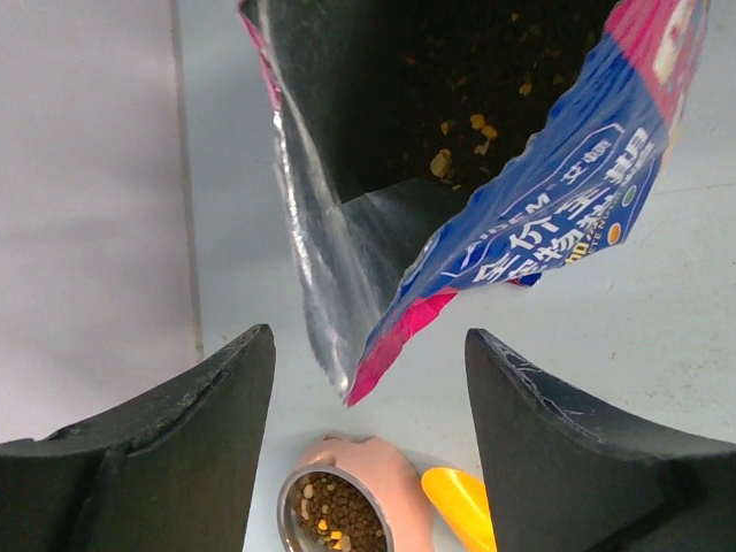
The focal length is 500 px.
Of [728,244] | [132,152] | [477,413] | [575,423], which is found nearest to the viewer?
[575,423]

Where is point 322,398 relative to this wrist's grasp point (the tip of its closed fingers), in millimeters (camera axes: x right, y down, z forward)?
(-47, 113, 378)

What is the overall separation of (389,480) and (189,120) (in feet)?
1.535

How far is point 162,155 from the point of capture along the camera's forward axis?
1.948 feet

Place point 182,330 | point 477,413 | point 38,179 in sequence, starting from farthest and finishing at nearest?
point 182,330 > point 38,179 > point 477,413

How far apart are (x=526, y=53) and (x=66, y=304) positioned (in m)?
0.478

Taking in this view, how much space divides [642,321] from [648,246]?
5.7 centimetres

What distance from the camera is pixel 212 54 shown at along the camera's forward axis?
572mm

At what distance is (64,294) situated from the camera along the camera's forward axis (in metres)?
0.498

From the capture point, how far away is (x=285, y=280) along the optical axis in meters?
0.541

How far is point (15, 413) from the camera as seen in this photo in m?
0.459

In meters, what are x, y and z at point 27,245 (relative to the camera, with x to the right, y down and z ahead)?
(-0.324, -0.029, 0.469)

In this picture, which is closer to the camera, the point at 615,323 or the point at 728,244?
the point at 728,244

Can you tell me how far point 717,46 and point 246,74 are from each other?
1.430 ft

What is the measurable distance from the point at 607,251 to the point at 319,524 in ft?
1.239

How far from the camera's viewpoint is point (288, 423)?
21.79 inches

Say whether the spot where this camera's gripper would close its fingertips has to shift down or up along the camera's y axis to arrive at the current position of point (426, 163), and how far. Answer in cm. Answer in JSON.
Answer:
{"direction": "up", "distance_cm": 9.9}

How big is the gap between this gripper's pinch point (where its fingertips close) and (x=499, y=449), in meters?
0.055

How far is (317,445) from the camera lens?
0.506 m

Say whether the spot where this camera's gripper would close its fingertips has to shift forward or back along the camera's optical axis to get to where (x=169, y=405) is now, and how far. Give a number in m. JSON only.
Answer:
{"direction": "back", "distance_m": 0.062}

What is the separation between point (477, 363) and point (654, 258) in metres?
0.301

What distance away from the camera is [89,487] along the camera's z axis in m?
0.055

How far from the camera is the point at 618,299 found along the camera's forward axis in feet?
1.244

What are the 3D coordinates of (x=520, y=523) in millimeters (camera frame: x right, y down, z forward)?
(29, 48, 94)

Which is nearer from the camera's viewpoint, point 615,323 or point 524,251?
point 524,251

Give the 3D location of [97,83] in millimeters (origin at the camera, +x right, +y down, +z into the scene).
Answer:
(-290, -206, 528)

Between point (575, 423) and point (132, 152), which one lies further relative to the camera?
point (132, 152)
